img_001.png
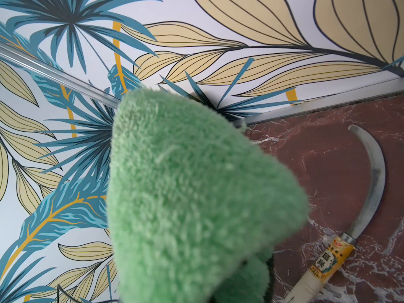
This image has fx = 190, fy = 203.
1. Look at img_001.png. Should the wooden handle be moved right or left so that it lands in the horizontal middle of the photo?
left
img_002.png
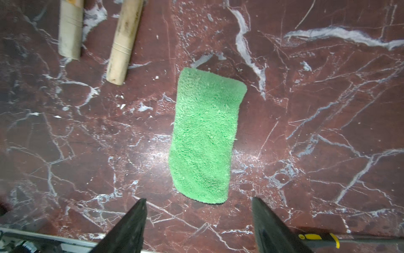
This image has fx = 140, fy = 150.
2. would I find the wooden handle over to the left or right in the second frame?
left
